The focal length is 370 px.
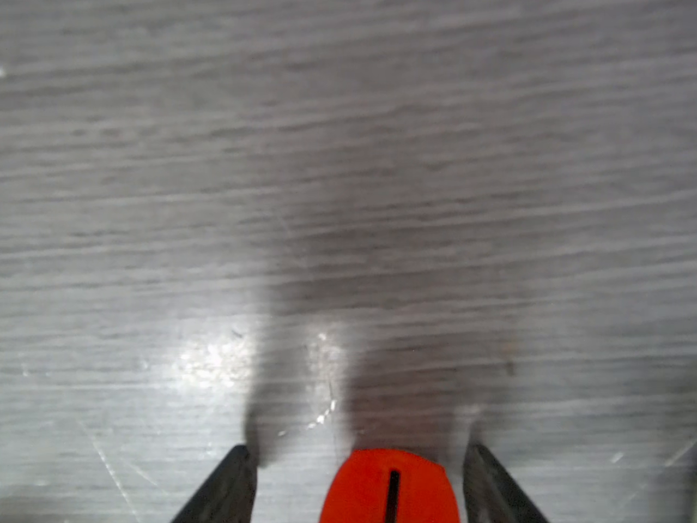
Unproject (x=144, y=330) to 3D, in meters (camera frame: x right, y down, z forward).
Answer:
(-0.048, 0.015, 0.089)

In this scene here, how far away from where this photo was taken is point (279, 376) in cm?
9.1

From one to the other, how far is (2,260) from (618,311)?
135 mm

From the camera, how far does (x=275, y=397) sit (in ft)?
0.308

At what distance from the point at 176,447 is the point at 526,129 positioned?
0.113 metres

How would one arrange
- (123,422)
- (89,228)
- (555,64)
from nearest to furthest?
(555,64) < (89,228) < (123,422)

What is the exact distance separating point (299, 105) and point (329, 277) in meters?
0.033

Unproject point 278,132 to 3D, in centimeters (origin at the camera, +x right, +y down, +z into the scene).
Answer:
(-1.3, -2.3, 6.9)

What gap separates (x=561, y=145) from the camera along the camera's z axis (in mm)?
65

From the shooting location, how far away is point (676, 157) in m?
0.063

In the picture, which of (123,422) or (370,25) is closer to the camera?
(370,25)

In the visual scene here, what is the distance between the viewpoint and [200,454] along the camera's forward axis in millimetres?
104

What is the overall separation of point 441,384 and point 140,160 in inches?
3.12

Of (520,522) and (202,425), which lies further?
(202,425)

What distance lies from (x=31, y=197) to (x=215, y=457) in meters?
0.073

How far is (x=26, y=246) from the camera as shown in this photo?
83 millimetres

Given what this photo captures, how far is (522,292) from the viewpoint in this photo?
0.076 metres

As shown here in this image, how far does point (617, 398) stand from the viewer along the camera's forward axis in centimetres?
8.4

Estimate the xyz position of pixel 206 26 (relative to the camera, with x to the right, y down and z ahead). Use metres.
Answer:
(-0.024, -0.038, 0.063)

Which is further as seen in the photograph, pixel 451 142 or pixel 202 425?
pixel 202 425

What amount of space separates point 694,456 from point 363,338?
88 mm

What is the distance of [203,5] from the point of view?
0.062 meters

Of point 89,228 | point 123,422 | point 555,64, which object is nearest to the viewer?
point 555,64
